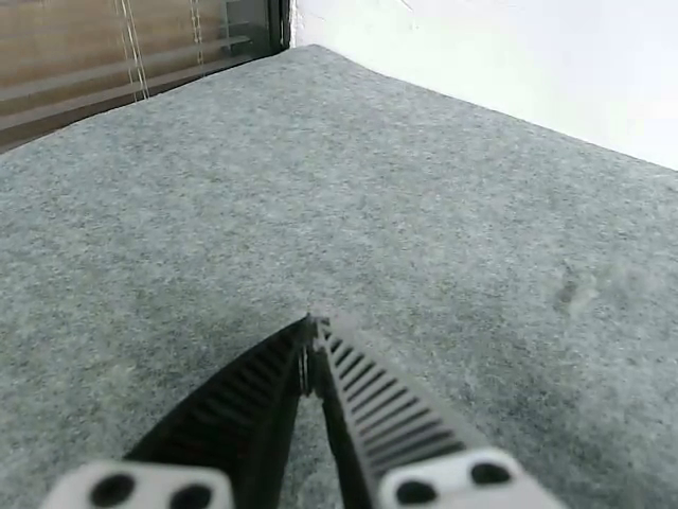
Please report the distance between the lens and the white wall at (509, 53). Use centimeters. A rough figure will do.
43
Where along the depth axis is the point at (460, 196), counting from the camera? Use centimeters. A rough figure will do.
35
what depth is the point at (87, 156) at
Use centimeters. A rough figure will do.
36
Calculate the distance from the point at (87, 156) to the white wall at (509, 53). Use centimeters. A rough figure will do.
36
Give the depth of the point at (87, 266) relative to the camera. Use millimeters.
277
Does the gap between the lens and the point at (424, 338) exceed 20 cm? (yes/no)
Yes.
